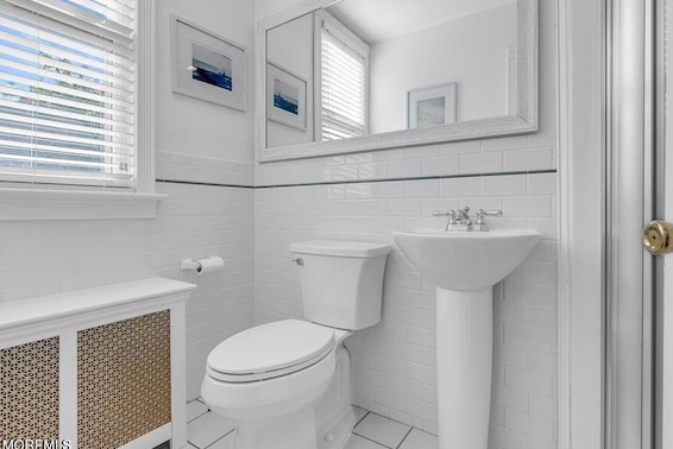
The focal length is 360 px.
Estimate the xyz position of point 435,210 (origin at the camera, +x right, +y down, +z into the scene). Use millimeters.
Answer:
(416, -58, 1518)

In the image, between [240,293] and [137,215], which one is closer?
[137,215]

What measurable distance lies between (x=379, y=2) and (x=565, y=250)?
1.32 meters

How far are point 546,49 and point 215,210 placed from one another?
1632 millimetres

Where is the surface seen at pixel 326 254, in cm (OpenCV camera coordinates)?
(-4, 13, 156)

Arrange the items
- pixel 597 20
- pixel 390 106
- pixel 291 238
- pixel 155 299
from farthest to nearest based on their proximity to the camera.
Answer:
pixel 291 238 > pixel 390 106 > pixel 155 299 > pixel 597 20

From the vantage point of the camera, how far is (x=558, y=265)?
4.15 ft

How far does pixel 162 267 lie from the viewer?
5.55 ft

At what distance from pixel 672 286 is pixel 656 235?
103 mm

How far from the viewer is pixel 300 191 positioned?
76.3 inches

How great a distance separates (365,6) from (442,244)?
125 centimetres

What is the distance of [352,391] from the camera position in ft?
5.93

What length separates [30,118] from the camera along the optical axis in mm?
1287

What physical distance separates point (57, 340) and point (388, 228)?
4.16 ft

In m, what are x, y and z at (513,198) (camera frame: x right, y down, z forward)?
(0.66, -0.10, 1.36)

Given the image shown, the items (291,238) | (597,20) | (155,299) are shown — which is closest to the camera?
(597,20)

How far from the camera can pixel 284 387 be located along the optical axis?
1.11m

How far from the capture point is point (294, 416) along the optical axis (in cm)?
126

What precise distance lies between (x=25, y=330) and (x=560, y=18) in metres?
1.97

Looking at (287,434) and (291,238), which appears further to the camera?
(291,238)

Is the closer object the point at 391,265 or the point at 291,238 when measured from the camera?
the point at 391,265

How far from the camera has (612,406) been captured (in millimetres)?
1036

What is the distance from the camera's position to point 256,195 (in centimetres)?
213
